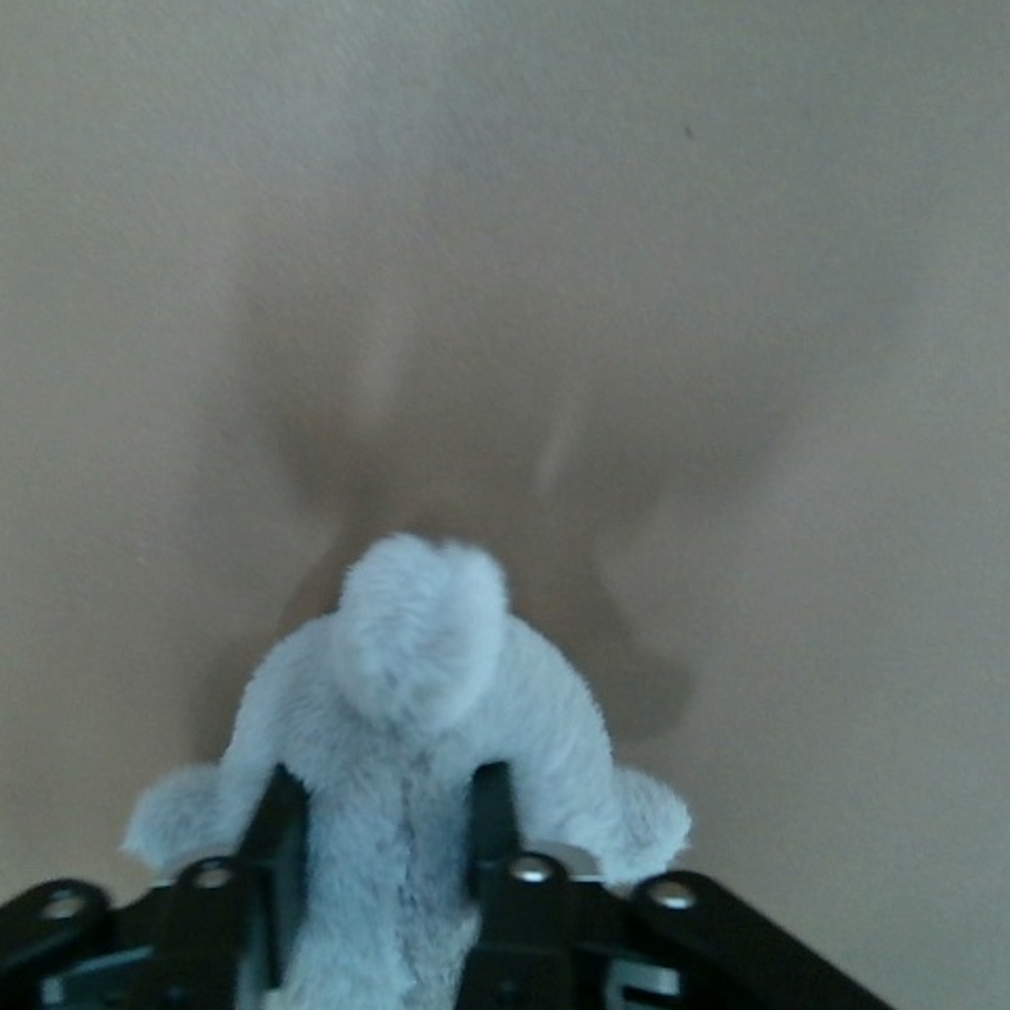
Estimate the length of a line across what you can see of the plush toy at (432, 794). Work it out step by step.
Real size ≈ 6.6 cm
Edge pixels: (301, 928), (565, 660)
Apparent size = √((565 - 301)² + (928 - 660)²) = 376 px
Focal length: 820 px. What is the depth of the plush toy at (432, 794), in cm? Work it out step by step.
Depth = focal length · real size / apparent size = 820 · 6.6 / 376 = 14.4 cm
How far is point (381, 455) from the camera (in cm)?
18.5
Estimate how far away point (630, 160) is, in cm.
16.3
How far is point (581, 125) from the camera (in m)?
0.160
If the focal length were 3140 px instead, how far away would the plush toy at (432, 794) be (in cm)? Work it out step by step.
Depth = focal length · real size / apparent size = 3140 · 6.6 / 376 = 55.1 cm
